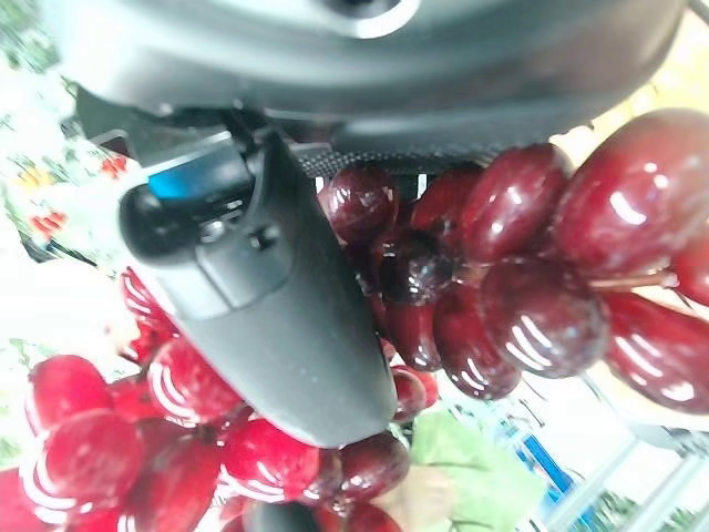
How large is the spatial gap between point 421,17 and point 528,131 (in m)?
0.034

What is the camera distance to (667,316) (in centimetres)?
6.9

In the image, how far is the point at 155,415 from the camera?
8.6 cm

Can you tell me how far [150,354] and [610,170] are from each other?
0.375 feet

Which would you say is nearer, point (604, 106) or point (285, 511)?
point (604, 106)

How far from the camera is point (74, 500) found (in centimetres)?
7.1

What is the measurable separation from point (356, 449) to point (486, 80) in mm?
95

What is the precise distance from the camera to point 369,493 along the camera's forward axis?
0.100 meters

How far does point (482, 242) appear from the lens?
0.263 feet

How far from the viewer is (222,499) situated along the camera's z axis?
0.092m

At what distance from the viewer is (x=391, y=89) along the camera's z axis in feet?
0.169

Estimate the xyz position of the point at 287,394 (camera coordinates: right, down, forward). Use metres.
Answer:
(-0.014, 0.025, 0.071)

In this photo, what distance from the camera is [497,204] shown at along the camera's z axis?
7.6 cm

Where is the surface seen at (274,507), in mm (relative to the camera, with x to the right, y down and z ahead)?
(-22, 63, 93)

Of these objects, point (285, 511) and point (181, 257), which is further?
point (285, 511)

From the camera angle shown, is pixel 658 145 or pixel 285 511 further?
pixel 285 511

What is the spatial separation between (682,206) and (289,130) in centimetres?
7.3

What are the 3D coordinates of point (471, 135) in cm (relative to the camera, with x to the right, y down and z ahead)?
(2.2, -2.7, 6.3)

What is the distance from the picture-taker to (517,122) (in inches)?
2.40

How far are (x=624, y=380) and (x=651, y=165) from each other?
4.5cm

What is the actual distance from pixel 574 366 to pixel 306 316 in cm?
5.4
